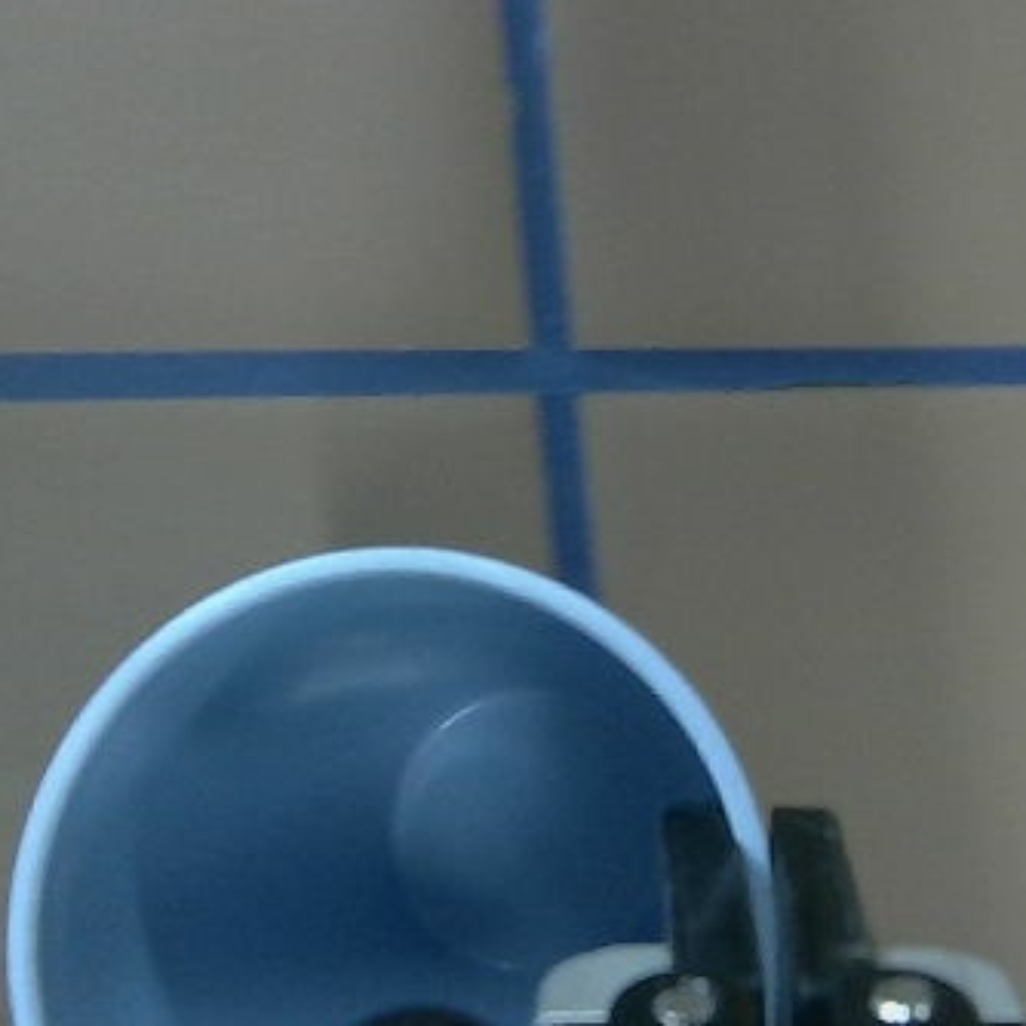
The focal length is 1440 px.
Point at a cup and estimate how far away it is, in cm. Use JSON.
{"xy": [376, 787], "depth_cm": 23.8}
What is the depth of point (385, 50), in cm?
29.5
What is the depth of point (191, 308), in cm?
29.7
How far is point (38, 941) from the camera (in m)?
0.16
